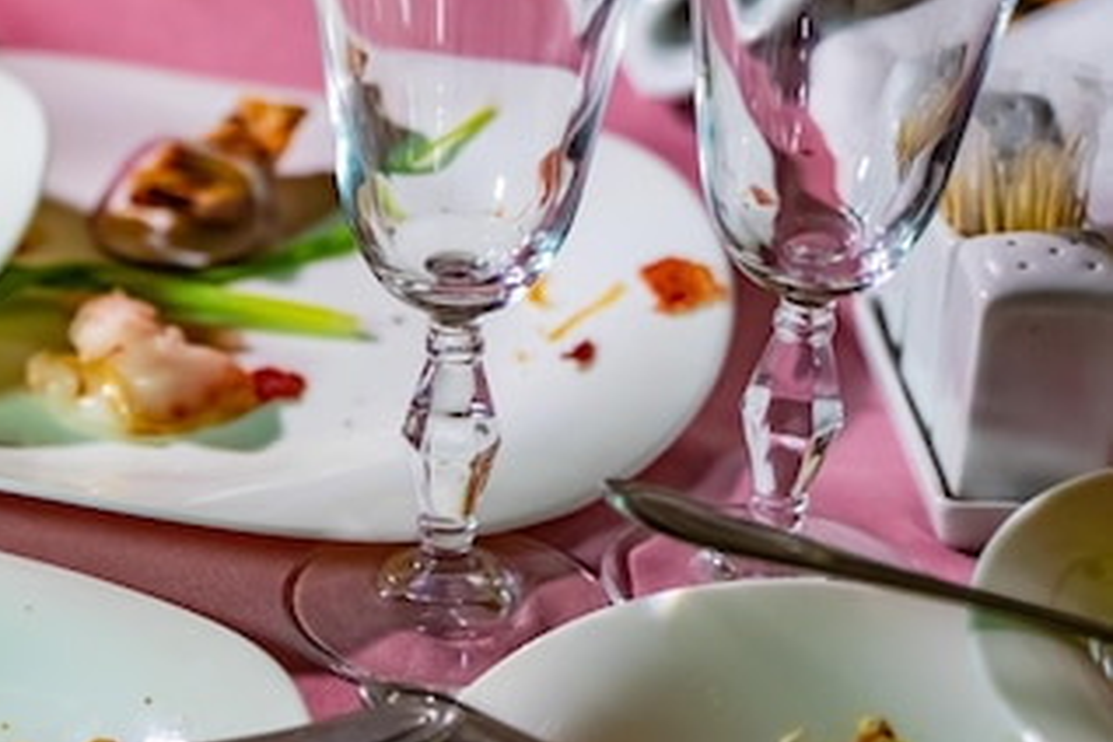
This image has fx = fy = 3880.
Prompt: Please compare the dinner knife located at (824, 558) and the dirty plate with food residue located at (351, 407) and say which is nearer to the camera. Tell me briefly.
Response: The dinner knife is closer.

